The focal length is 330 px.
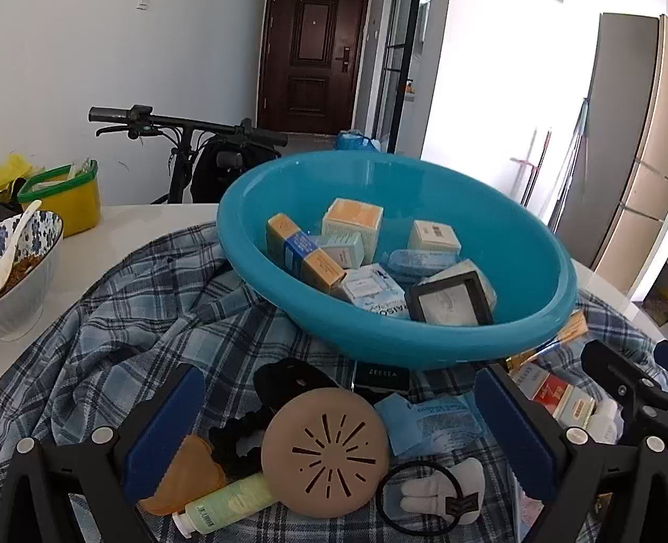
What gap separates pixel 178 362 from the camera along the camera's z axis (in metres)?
0.219

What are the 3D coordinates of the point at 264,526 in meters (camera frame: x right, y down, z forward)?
(-0.043, 0.152, 0.147)

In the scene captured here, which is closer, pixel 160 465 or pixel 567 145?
pixel 160 465

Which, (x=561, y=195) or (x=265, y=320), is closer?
(x=265, y=320)

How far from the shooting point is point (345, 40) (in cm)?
323.2

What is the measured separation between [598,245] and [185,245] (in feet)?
5.973

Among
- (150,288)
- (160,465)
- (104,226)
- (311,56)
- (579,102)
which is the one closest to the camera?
(160,465)

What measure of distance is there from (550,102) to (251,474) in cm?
191.4

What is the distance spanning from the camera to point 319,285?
276 mm

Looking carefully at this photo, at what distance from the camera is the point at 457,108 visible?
4.367 ft

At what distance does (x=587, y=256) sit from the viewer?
1369 millimetres

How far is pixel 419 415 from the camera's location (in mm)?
180

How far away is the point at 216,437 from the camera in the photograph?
7.08 inches

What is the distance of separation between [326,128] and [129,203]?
3.308 metres

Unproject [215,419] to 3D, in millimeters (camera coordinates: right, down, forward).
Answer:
(-85, 105, 204)

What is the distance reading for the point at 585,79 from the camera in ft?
3.762

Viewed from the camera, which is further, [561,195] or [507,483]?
[561,195]

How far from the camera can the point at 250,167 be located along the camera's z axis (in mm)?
1054

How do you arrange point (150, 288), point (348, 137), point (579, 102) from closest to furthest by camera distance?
point (150, 288)
point (579, 102)
point (348, 137)

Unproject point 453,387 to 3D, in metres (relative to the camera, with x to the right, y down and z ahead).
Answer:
(0.102, 0.099, 0.251)

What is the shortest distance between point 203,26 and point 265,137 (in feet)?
4.880

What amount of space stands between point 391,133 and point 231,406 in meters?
2.518

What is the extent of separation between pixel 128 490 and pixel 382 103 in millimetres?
3225
